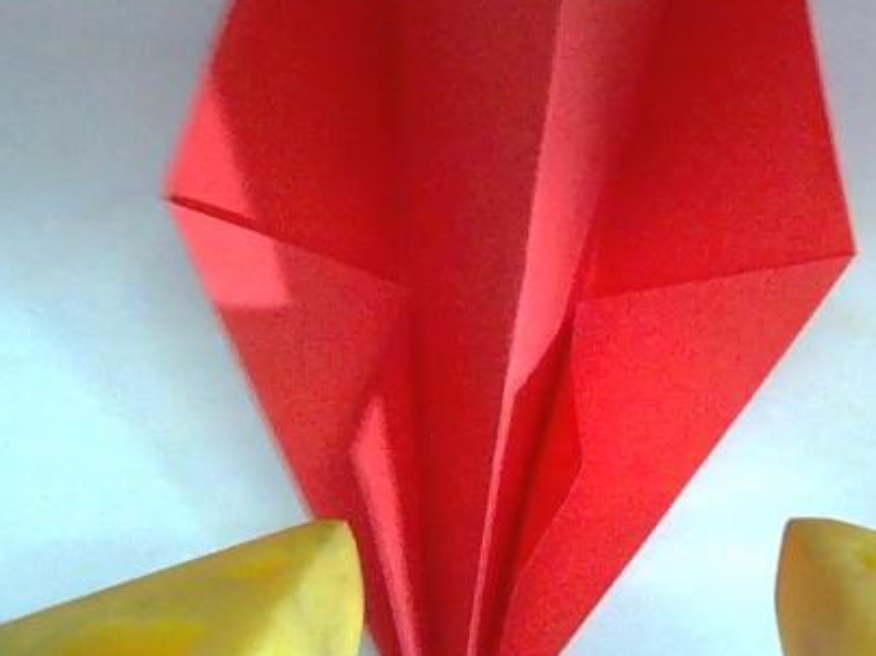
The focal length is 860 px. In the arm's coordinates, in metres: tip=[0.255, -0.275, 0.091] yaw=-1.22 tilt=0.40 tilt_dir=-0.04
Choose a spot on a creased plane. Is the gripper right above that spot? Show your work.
Creased plane: at (509, 205)
Spot straight below the gripper: (519, 435)
Error right in the image ≈ -0.001 m
Error up in the image ≈ 0.039 m
Image right, in the arm's axes = (cos(yaw), sin(yaw)) = (cos(-1.22), sin(-1.22)) = (0.344, -0.939)
Image up, in the arm's axes = (-sin(yaw), cos(yaw)) = (0.939, 0.344)
Move = error right · image right + error up · image up = -0.001 · (0.344, -0.939) + 0.039 · (0.939, 0.344) = (0.036, 0.014) m
Target = tip + move = (0.255, -0.275) + (0.036, 0.014) = (0.291, -0.261) m
Distance to move = √(0.036² + 0.014²) = 0.039 m
Lined up (within 0.02 m)? 0.039 ≥ 0.02, so no
